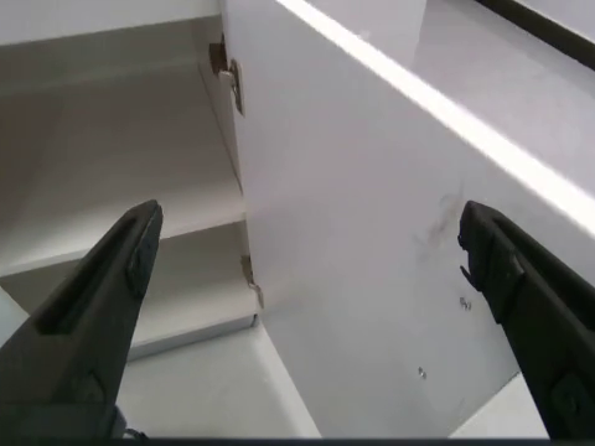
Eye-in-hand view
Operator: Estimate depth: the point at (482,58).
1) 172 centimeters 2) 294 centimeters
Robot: 1) 172 centimeters
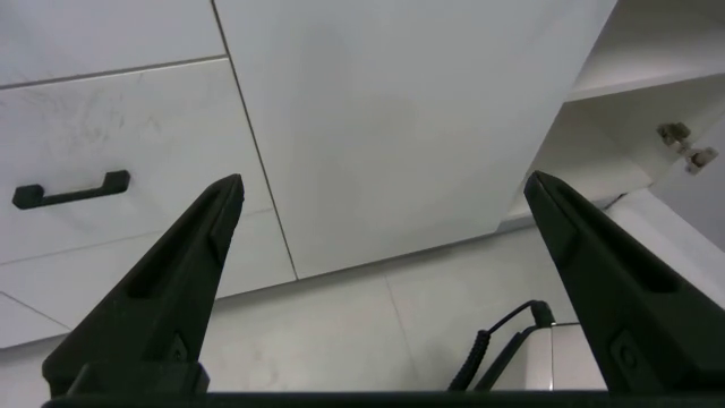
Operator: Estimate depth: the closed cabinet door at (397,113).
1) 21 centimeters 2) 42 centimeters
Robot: 2) 42 centimeters
